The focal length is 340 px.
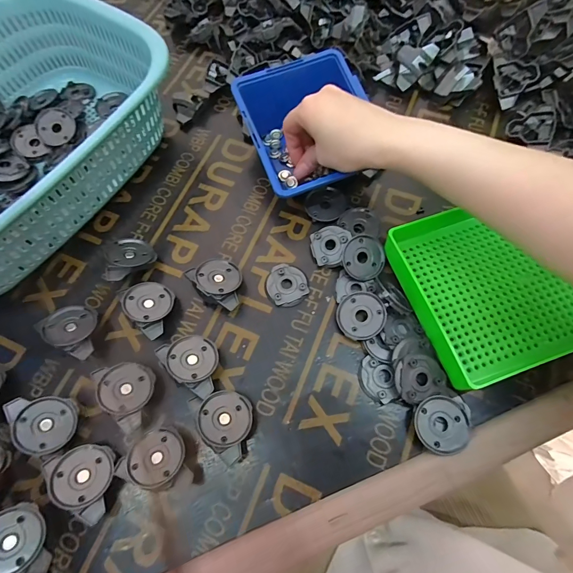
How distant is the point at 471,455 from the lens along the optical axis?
0.26 meters

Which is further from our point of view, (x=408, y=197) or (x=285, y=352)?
(x=408, y=197)

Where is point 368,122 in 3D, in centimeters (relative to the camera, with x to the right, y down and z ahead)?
(6.7, -13.3, 27.7)

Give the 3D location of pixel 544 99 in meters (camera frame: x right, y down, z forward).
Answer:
(0.285, -0.206, 0.377)

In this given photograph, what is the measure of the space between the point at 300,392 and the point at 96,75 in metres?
0.45

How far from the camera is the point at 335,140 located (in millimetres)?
289

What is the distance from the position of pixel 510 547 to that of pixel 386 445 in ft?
0.89

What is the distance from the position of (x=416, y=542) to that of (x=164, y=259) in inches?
14.35

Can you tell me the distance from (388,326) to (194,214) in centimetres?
22.9

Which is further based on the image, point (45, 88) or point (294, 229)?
point (45, 88)

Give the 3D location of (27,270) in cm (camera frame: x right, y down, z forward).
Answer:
(-24.8, -1.5, 32.7)

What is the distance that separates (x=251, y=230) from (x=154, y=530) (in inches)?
10.73

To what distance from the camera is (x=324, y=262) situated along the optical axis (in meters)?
0.33

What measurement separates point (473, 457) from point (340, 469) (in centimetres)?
10.1

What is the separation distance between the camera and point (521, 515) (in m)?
0.37

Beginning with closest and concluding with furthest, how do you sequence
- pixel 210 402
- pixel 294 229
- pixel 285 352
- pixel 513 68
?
pixel 210 402, pixel 285 352, pixel 294 229, pixel 513 68

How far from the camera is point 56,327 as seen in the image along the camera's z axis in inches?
11.87

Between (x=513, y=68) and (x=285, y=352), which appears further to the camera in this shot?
(x=513, y=68)

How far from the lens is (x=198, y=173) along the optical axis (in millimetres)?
388

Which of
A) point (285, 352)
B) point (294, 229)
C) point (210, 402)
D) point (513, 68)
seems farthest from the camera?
point (513, 68)

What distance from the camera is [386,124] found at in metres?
0.27

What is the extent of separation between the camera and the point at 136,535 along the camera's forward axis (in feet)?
0.86

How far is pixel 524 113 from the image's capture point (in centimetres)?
38.1
